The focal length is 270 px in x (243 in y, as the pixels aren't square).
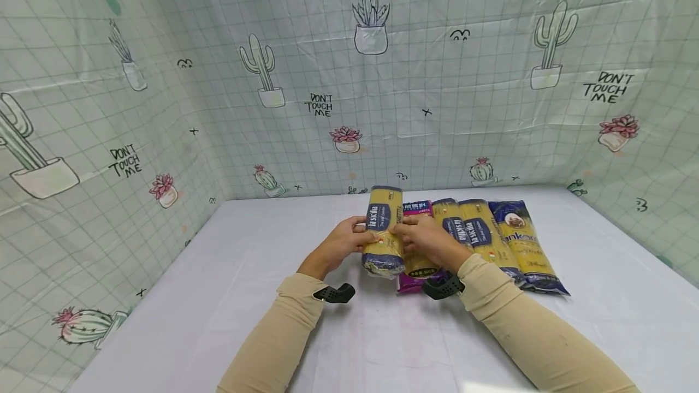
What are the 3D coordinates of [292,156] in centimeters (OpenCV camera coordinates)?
(-15.0, -12.6, 74.4)

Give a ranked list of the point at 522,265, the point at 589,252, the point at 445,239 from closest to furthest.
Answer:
the point at 445,239, the point at 522,265, the point at 589,252

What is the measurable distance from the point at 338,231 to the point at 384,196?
0.584 feet

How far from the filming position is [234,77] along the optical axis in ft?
2.004

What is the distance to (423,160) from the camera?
719mm

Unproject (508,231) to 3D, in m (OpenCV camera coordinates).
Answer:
(0.346, 0.080, 0.567)

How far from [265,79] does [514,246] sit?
661 mm

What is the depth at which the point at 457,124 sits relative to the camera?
632mm

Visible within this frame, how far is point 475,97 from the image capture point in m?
0.579

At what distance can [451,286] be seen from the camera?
0.414m

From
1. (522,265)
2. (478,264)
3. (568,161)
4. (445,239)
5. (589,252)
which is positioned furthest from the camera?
(568,161)

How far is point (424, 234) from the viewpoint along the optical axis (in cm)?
45.6

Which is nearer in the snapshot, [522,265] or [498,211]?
[522,265]

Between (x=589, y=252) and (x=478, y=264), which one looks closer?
(x=478, y=264)

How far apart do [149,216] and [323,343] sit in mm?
424

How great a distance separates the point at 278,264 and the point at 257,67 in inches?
19.34

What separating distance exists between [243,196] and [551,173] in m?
0.880

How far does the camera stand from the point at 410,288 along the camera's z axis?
0.478 m

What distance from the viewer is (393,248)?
1.544ft

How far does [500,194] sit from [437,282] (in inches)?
17.49

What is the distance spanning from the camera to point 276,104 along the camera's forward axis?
645 millimetres

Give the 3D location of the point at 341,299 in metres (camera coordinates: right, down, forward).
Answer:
(-0.007, 0.185, 0.435)
